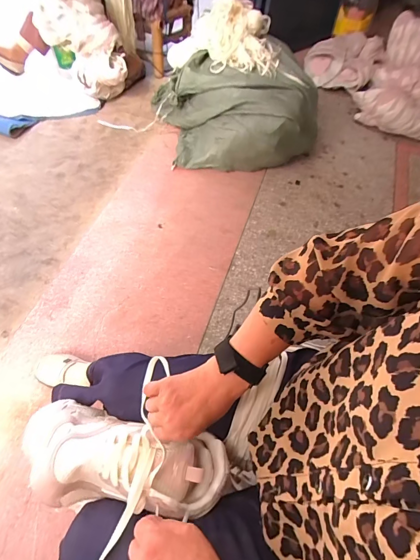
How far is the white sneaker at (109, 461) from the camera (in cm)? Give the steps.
Edge pixels: (22, 444), (223, 493)
Actual span across the line of sight: about 27.3 cm
Span in the image = sqrt((223 - 22)^2 + (493 - 444)^2) = 207 px
Focal length: about 330 px
Distance from the camera = focal length * actual span / span in the image = 330 * 27.3 / 207 = 43.5 cm
